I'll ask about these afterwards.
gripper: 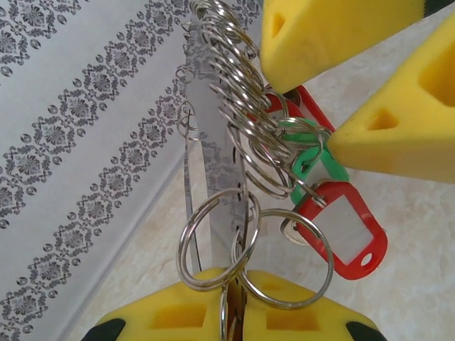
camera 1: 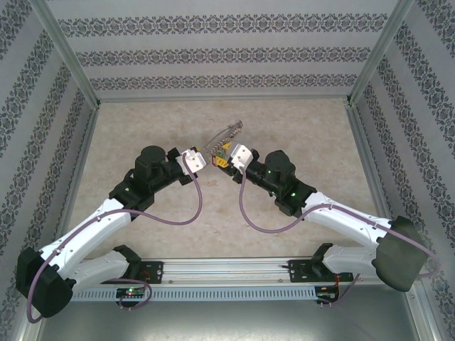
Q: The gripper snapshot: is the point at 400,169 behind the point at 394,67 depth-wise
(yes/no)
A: no
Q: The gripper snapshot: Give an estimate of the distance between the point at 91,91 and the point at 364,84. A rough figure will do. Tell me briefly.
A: Roughly 45 cm in a straight line.
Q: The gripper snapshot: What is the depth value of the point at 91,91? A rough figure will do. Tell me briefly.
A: Its depth is about 56 cm.
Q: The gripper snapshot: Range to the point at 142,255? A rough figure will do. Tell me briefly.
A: Approximately 55 cm.
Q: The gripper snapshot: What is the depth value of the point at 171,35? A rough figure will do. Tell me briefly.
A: Its depth is about 65 cm.
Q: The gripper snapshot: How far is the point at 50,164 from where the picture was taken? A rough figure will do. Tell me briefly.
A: I'd estimate 53 cm.
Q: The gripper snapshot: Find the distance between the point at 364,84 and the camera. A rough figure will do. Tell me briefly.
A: About 50 cm.
